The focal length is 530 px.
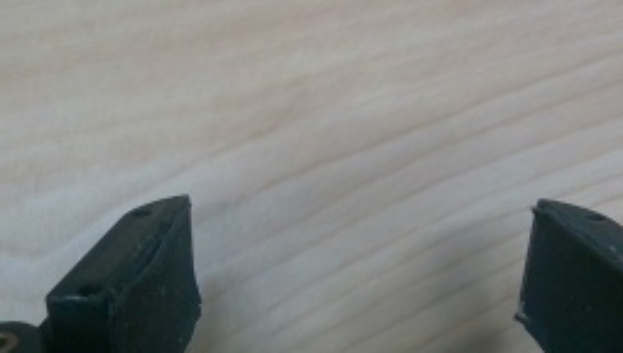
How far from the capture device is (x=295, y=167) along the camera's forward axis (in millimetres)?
122

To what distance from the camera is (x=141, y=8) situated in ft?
0.472

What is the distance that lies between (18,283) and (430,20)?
117 mm

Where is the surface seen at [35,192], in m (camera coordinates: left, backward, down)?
(0.061, -0.118, 0.004)

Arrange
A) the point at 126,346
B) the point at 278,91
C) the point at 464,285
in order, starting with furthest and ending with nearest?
the point at 278,91 → the point at 464,285 → the point at 126,346

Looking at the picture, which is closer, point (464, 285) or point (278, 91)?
point (464, 285)

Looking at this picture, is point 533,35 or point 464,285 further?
point 533,35

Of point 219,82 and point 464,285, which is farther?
point 219,82

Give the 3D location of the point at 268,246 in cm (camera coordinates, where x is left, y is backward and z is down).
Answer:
(0.9, -11.3, 1.5)

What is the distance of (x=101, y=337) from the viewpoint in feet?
0.206

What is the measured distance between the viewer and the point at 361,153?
0.124 meters

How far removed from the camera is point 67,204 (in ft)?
0.383

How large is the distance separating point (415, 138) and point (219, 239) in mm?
51

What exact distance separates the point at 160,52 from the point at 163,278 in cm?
7.7

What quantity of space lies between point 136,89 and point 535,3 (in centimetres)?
10.8

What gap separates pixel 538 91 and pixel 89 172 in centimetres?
10.9

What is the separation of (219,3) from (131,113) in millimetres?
40

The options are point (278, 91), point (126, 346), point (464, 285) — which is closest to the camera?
point (126, 346)

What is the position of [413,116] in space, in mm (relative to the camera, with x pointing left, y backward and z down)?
(-24, -129, -14)

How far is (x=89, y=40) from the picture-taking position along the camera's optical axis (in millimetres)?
138

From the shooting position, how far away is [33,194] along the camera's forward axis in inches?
4.63

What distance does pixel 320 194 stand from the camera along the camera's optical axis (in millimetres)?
119

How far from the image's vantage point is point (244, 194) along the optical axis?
119 millimetres
